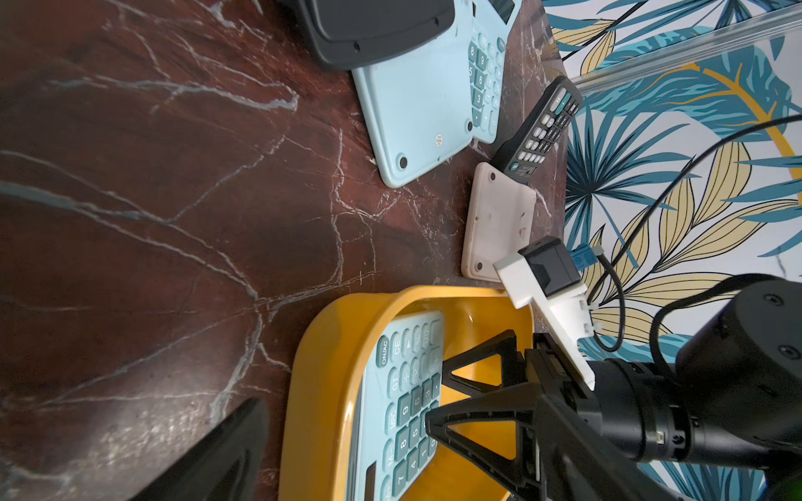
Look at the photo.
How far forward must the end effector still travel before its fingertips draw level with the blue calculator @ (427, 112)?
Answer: ~0.170 m
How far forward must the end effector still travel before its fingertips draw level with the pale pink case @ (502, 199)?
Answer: ~0.252 m
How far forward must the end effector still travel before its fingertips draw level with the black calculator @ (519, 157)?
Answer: ~0.287 m
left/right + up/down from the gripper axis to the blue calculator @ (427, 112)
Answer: right: 0.021 m and up: 0.079 m
